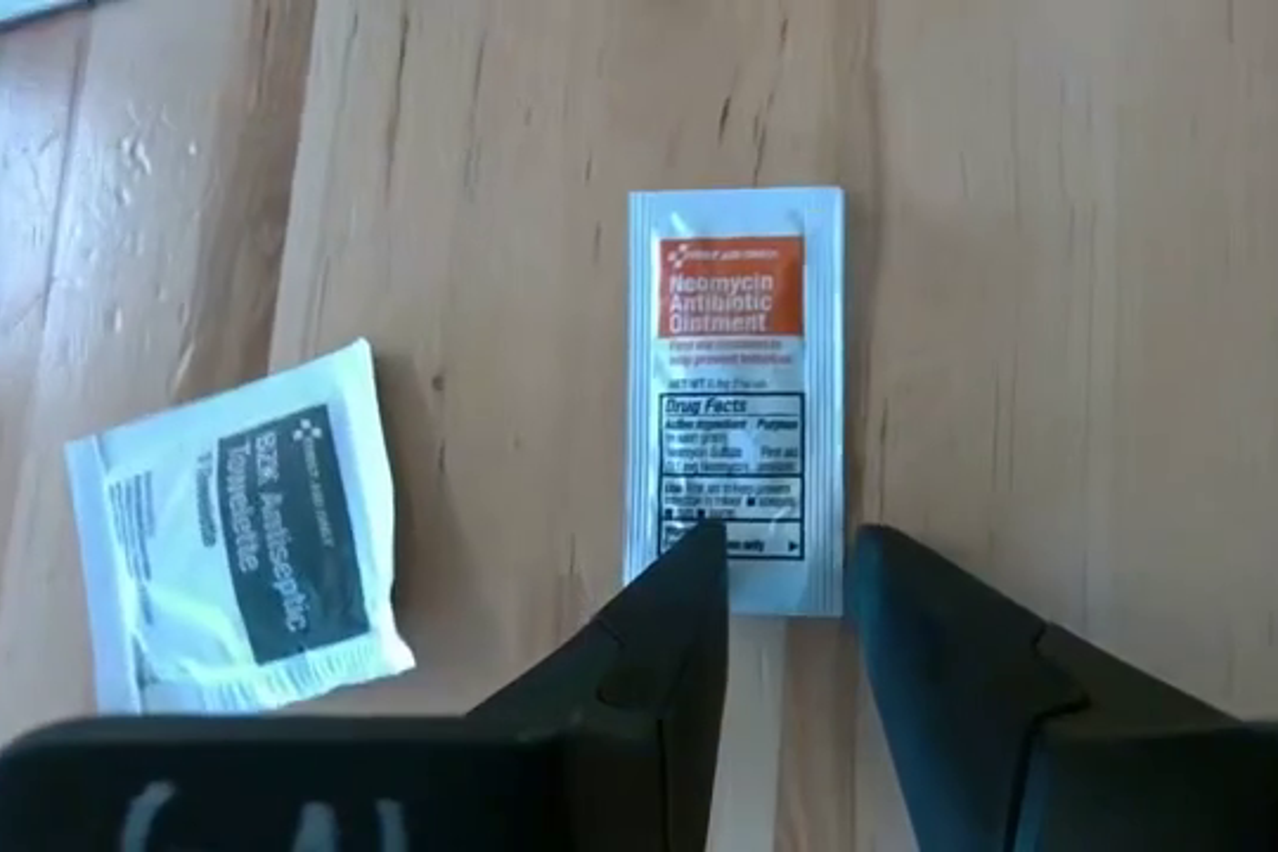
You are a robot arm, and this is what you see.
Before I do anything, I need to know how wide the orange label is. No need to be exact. 14 mm
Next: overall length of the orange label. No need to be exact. 21 mm
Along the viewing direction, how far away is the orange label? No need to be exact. 112 mm
